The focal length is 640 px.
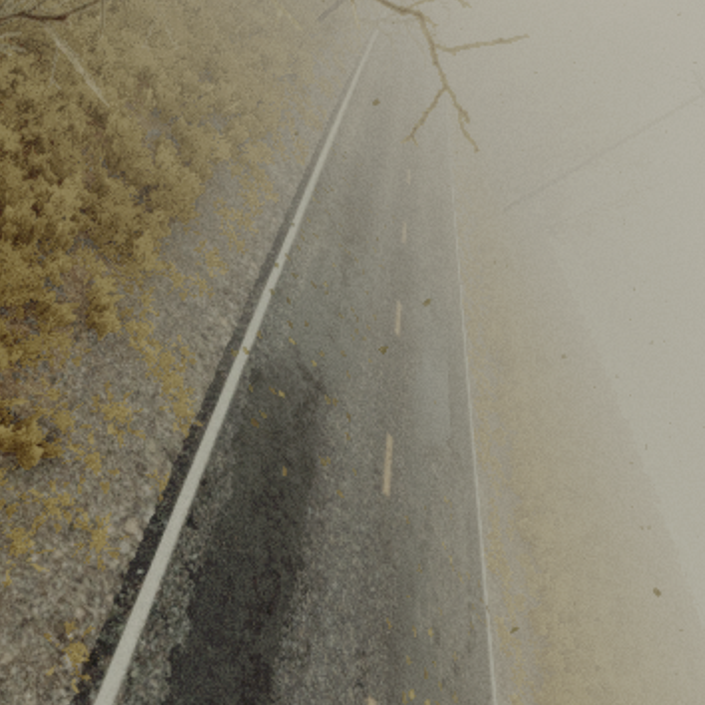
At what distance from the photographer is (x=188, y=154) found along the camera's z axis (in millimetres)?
10844

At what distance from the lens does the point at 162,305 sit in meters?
8.75

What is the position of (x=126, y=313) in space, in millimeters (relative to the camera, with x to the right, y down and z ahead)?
(-2976, -513, 8026)

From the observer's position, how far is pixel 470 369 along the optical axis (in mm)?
19885

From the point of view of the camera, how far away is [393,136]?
25.0 meters

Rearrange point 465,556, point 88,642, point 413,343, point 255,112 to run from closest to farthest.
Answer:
point 88,642 < point 465,556 < point 255,112 < point 413,343

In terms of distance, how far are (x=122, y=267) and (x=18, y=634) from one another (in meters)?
4.69

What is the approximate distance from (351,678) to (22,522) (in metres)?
4.72

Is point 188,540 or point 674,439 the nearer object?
point 188,540

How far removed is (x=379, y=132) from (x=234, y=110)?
11.2 metres

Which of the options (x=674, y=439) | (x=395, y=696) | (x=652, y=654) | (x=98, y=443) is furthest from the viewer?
(x=674, y=439)

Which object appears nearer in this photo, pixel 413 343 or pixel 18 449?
pixel 18 449

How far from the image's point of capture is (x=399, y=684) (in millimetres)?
9027

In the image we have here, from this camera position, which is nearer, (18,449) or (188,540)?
(18,449)

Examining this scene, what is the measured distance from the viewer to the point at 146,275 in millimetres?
8737

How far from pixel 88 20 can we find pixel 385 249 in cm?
945

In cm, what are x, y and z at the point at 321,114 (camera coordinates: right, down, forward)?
(-102, -729, 1938)

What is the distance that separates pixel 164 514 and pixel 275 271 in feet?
19.4

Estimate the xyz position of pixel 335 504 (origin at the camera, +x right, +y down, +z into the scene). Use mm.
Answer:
(-303, 2296, 9719)

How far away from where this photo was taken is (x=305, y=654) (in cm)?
769
